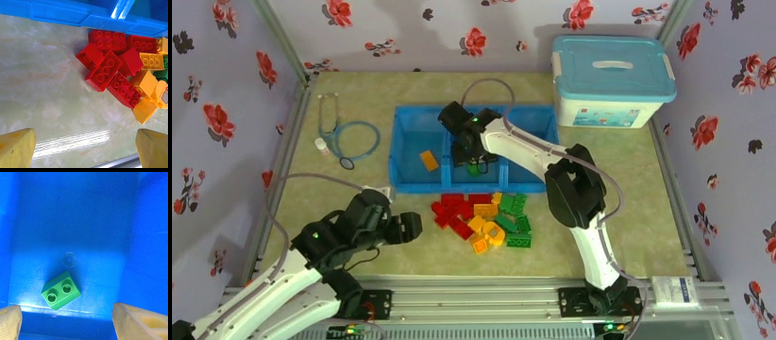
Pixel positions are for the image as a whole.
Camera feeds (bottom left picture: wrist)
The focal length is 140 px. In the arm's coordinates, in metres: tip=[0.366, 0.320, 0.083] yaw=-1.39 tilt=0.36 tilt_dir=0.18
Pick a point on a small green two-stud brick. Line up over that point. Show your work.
Small green two-stud brick: pixel (61, 294)
Where the gripper would land: (66, 293)
Error right in the picture ~ -0.004 m
Error up in the picture ~ 0.000 m
Picture right, in the arm's axes = (cos(yaw), sin(yaw)) = (cos(-1.39), sin(-1.39)) = (0.180, -0.984)
Picture up, in the arm's axes = (-sin(yaw), cos(yaw)) = (0.984, 0.180)
Move = error right * picture right + error up * picture up = -0.004 * (0.180, -0.984) + 0.000 * (0.984, 0.180) = (-0.001, 0.004) m
New position = tip + move = (0.366, 0.320) + (-0.001, 0.004) = (0.365, 0.324) m
Distance to move = sqrt((-0.001)**2 + 0.004**2) = 0.004 m
Lined up to begin with (within 0.02 m)? 0.004 < 0.02, so yes
